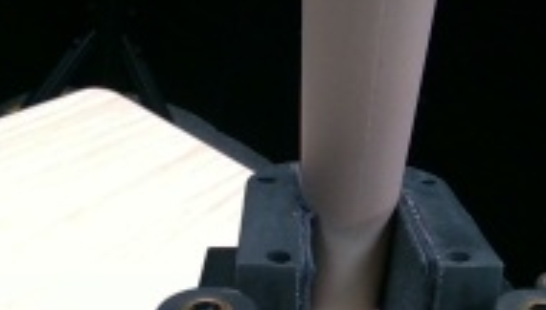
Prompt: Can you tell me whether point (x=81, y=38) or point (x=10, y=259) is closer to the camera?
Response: point (x=10, y=259)

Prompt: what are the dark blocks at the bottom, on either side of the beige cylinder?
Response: They're the gripper's jaws.

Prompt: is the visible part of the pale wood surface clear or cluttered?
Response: It's clear, with nothing sitting on it.

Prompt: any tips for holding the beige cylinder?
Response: Use firm, even pressure so it doesn't slip or get crushed.

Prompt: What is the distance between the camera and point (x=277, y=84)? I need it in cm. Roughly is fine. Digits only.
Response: 138

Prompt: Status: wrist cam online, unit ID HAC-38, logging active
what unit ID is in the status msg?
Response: The unit ID is HAC-38.

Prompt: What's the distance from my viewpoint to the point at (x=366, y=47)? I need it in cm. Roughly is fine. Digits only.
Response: 8

